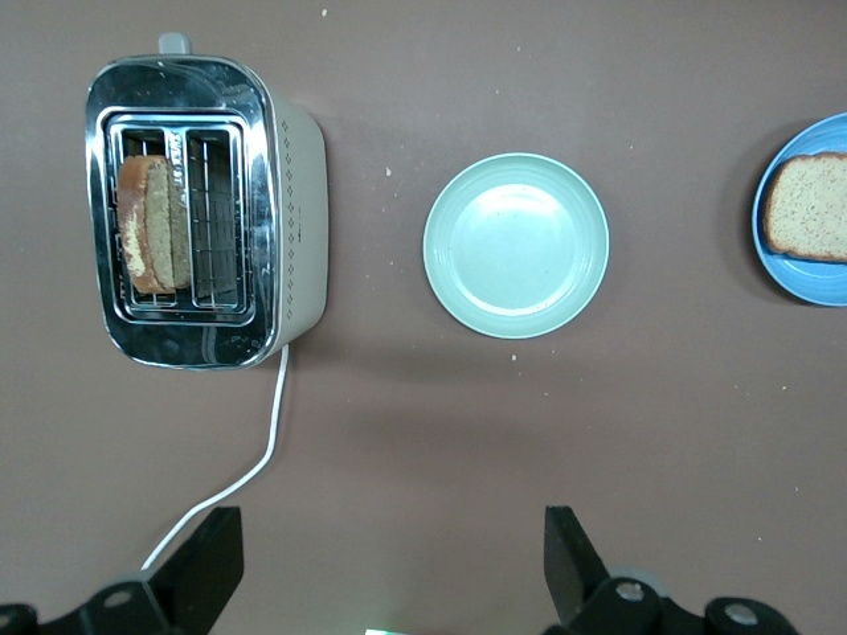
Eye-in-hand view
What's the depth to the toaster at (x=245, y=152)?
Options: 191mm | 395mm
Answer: 395mm
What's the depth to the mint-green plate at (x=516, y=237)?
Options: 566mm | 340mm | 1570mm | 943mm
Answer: 566mm
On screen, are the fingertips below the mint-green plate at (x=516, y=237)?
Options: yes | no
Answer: yes
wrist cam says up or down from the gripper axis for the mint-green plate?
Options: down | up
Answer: up
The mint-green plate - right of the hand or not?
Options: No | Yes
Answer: Yes
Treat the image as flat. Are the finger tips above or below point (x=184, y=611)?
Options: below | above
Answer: above
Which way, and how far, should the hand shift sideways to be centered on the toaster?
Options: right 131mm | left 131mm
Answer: left 131mm
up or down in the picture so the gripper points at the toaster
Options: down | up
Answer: up
